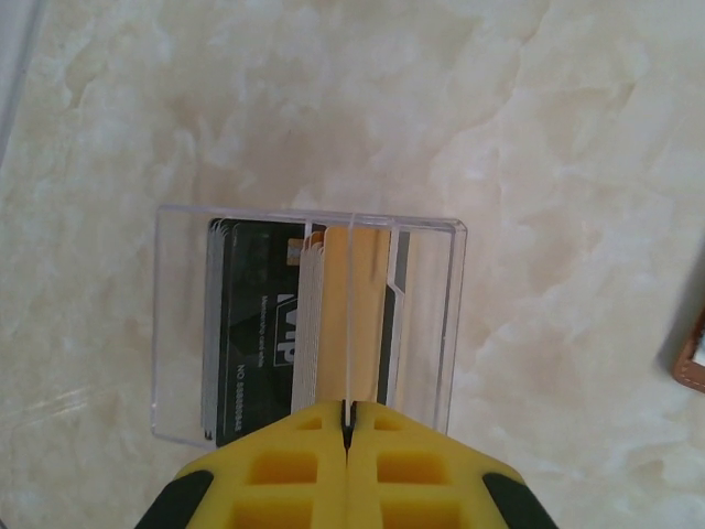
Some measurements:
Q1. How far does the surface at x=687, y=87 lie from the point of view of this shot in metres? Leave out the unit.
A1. 0.154

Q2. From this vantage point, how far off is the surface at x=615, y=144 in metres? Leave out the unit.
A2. 0.165

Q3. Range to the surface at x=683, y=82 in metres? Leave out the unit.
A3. 0.155

